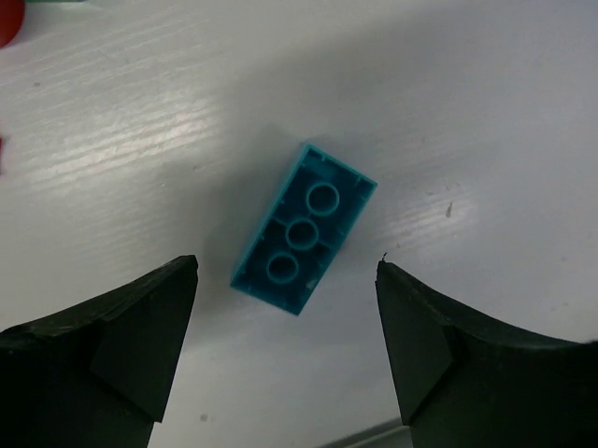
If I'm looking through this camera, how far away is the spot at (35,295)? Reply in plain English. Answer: That's 15.9 centimeters.
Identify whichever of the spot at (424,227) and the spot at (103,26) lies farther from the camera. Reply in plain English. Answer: The spot at (424,227) is the more distant one.
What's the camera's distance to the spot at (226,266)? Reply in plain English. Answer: The spot at (226,266) sits about 16.6 centimeters away.
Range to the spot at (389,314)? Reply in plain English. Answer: It's about 12.7 centimeters away.
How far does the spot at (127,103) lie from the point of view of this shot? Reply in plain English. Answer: Approximately 14.3 centimeters.
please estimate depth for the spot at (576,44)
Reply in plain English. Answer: Looks like 15.8 centimeters.
